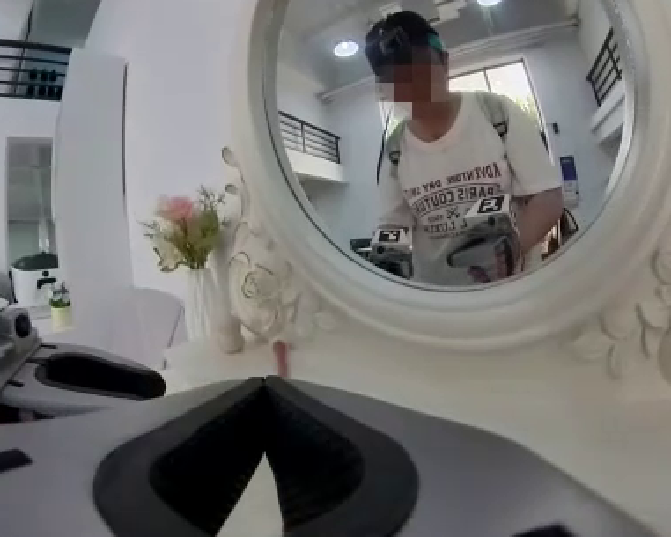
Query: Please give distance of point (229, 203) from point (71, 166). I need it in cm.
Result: about 85.2 cm
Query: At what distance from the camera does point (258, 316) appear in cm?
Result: about 39.6 cm
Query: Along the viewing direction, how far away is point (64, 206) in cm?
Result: about 62.1 cm
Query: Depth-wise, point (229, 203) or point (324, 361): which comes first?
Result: point (324, 361)
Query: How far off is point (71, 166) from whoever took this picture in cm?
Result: about 62.5 cm
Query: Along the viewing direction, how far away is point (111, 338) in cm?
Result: about 79.4 cm
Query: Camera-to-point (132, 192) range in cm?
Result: about 76.1 cm
